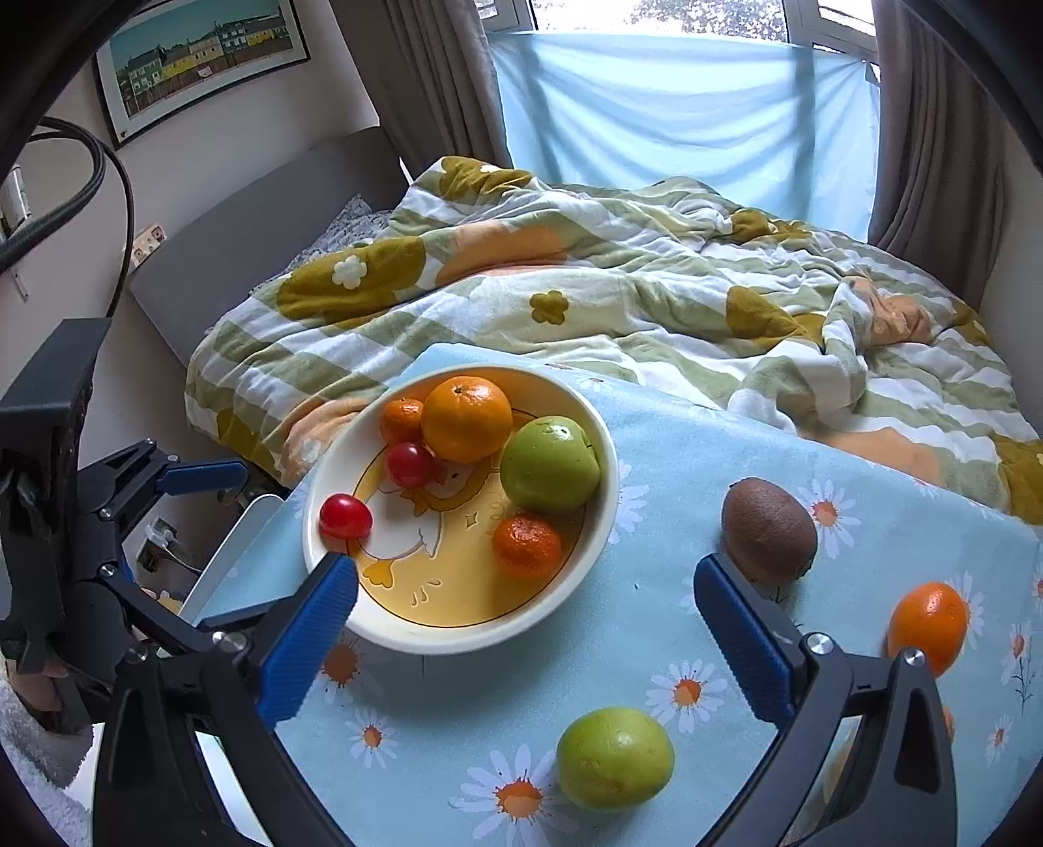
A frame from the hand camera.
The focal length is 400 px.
**Size comparison in the real world: which is bigger, the red tomato at pixel 345,518 or the orange at pixel 469,419?**
The orange

**Horizontal centring check: should the red tomato at pixel 345,518 move left or right, with the camera held still?**
Right

**How do I get the red tomato at pixel 345,518 to the location of the orange at pixel 469,419? Answer in camera directions: left/right, up/down, forward/back. Use centimetres.**
7.9 centimeters right; 6.2 centimeters up; 0.6 centimeters forward

